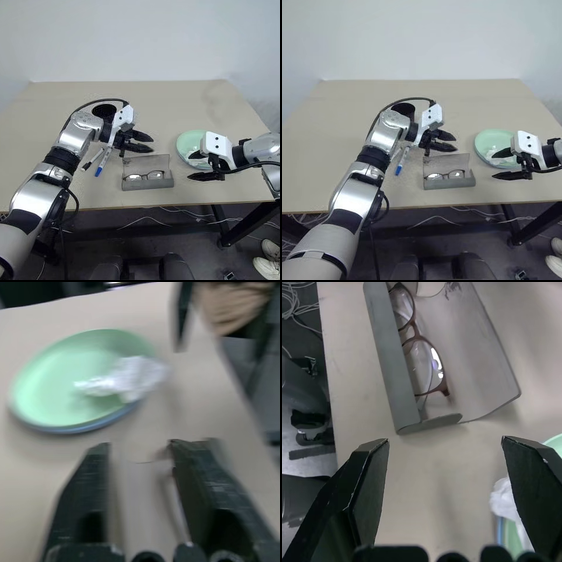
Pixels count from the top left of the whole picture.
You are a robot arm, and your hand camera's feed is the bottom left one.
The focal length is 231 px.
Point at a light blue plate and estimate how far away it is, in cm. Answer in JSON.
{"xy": [105, 419], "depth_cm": 25.3}
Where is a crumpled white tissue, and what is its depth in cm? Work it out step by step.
Position in the image: (126, 380)
Edges: (97, 396), (161, 361)
Apparent size = sqrt((161 - 97)^2 + (396 - 361)^2) = 73 px
True size: about 7.9 cm
Distance = focal length * true size / apparent size = 231 * 7.9 / 73 = 25.0 cm
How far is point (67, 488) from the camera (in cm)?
6.7
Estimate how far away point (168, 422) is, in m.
0.262
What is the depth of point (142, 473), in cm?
23.2
